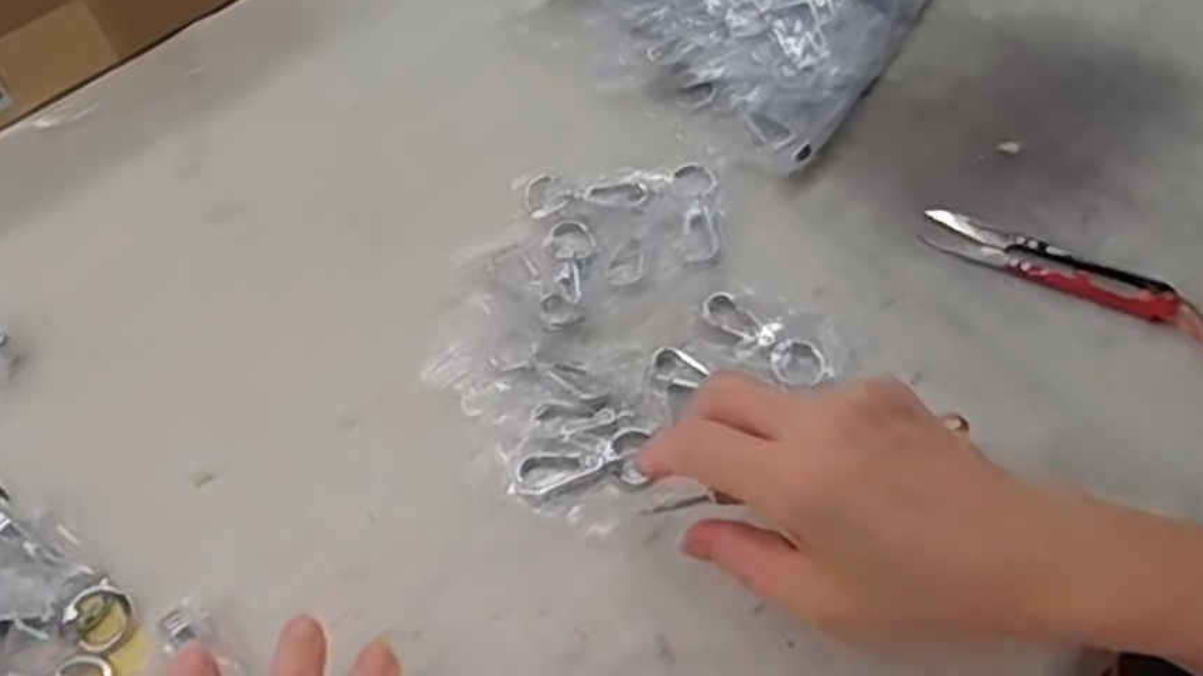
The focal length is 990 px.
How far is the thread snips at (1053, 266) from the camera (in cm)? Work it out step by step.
Endpoints: (925, 221), (1179, 308)
True span ≈ 12.1 cm
Span in the image = √((1179 - 925)² + (308 - 221)²) = 268 px
Distance = focal length × true span / span in the image = 990 × 12.1 / 268 = 44.7 cm
